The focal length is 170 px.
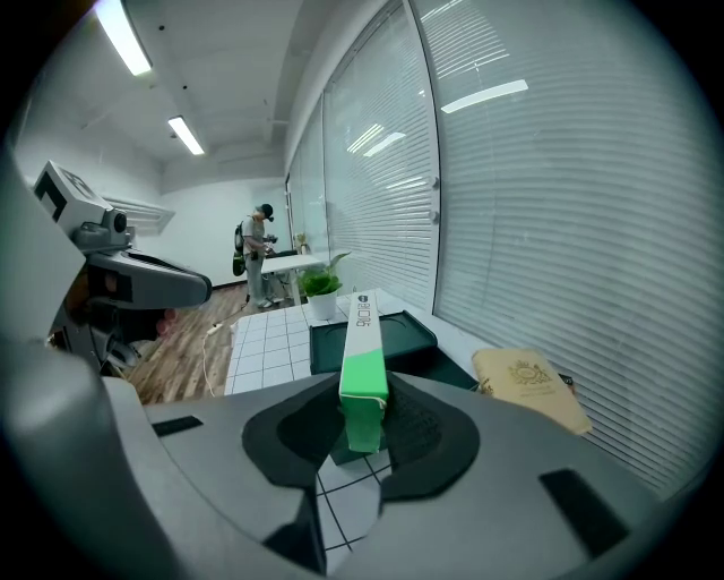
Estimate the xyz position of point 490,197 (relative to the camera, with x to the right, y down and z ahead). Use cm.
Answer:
(32.9, -23.5, 35.1)

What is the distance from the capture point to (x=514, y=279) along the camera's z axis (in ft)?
1.133

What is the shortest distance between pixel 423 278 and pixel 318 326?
420 millimetres

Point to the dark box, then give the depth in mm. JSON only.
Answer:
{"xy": [408, 337], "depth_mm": 342}

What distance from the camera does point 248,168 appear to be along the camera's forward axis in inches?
122.94

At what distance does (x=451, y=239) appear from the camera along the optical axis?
48.4cm

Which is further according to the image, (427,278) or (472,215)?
(427,278)

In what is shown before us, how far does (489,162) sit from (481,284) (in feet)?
1.092

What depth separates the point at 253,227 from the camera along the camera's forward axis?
2.210 metres

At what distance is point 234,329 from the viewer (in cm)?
56.0

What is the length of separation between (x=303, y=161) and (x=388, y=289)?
2.143m

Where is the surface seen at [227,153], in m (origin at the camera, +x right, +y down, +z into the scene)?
(-3.230, -3.224, 2.787)

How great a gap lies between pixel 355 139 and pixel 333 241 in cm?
78.1

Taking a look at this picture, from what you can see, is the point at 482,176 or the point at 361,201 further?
the point at 361,201

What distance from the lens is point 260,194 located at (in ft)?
11.268

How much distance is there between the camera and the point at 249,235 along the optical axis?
217.4cm

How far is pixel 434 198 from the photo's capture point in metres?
0.481

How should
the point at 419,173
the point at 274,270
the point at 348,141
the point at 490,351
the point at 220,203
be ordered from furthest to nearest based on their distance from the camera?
1. the point at 220,203
2. the point at 274,270
3. the point at 348,141
4. the point at 419,173
5. the point at 490,351
